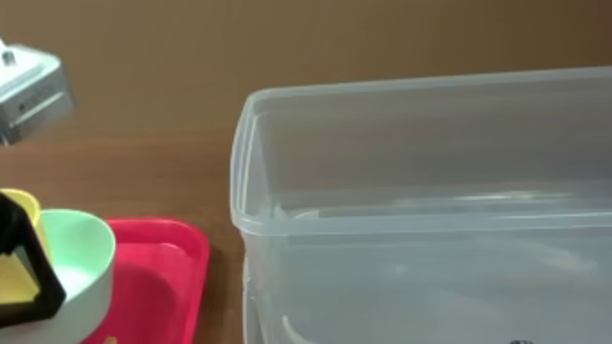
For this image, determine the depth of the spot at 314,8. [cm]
Around 56.1 cm.

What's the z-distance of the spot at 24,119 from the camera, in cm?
Around 24.5 cm.

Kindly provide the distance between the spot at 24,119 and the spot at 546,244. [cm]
Around 24.5 cm.

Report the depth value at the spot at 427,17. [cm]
Around 56.9 cm.

